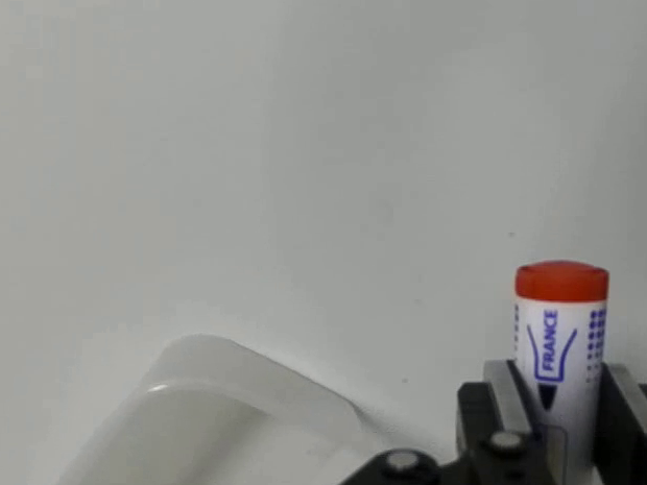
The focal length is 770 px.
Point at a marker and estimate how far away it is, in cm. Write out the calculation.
Location: (558, 286)
Edge pixels: (521, 374), (599, 381)
Span in pixels = sqrt((599 - 521)**2 + (381 - 374)**2) = 78 px
True span ~ 1.6 cm
Distance = focal length * true span / span in pixels = 770 * 1.6 / 78 = 15.8 cm
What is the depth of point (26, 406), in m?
0.28
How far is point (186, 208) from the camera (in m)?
0.25
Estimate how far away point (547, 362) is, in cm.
15.9
